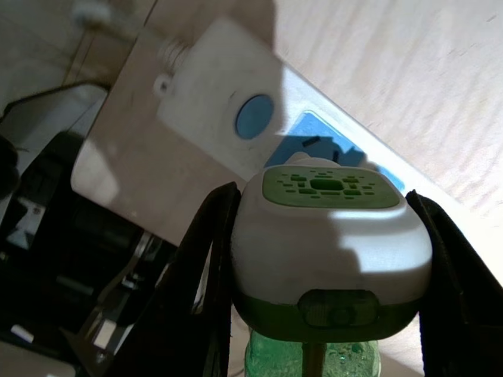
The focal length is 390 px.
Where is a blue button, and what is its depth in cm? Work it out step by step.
Location: (255, 112)
Opposite edges: (242, 137), (266, 95)
Apparent size = √((266 - 242)² + (137 - 95)²) = 48 px
Actual size ≈ 2.5 cm
Distance = focal length · actual size / apparent size = 390 · 2.5 / 48 = 20.3 cm
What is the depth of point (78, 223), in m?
0.78
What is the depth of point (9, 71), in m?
0.86
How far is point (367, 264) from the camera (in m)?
0.08
